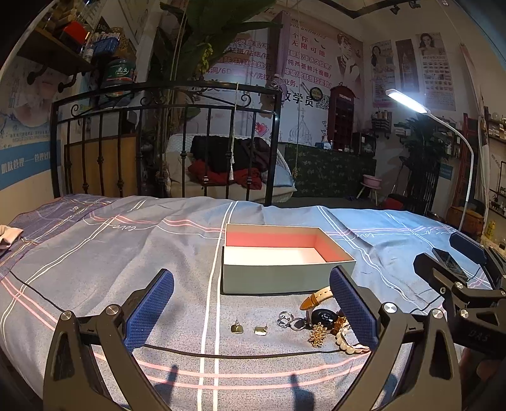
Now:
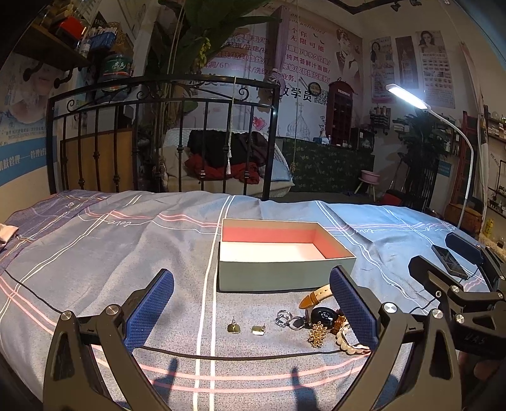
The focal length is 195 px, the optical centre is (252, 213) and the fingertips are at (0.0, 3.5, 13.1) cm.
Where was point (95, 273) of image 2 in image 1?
[101, 275]
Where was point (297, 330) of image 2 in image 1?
[298, 331]
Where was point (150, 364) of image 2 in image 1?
[155, 362]
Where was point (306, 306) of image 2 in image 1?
[307, 307]
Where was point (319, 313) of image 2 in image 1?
[319, 314]
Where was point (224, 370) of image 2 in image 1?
[228, 368]
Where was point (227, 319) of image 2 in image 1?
[231, 320]
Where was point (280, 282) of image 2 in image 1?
[282, 285]
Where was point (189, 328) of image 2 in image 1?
[194, 328]
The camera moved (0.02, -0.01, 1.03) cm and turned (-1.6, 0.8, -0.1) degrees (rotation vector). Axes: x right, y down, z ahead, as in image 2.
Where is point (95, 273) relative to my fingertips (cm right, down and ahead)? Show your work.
Match in image 1: (101, 275)
Lens distortion: too large to triangulate
Estimated depth ≈ 21.3 cm
Right of the camera ≈ -23.9 cm
Down from the camera ≈ 9.1 cm
From the fingertips = (right, down, depth) - fingertips = (-23.9, 9.1, 21.3) - (0.0, 3.5, 13.1) = (-23.9, 5.6, 8.2) cm
Between the fingers? no
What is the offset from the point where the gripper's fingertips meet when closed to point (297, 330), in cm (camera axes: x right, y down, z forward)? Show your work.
Match in image 1: (298, 331)
Lens distortion: too large to triangulate
Estimated depth ≈ 18.6 cm
Right of the camera ≈ 5.0 cm
Down from the camera ≈ 13.2 cm
From the fingertips = (right, down, depth) - fingertips = (5.0, 13.2, 18.6) - (0.0, 3.5, 13.1) = (5.0, 9.7, 5.5) cm
Between the fingers? no
